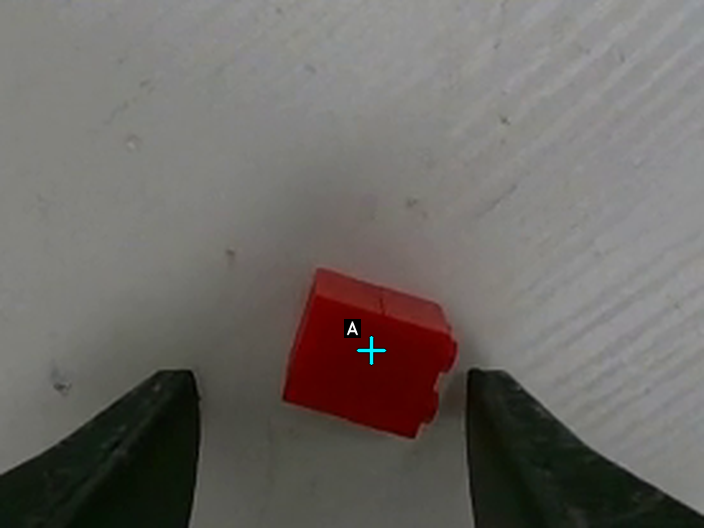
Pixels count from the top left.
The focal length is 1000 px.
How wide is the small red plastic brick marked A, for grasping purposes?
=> 2.0 cm
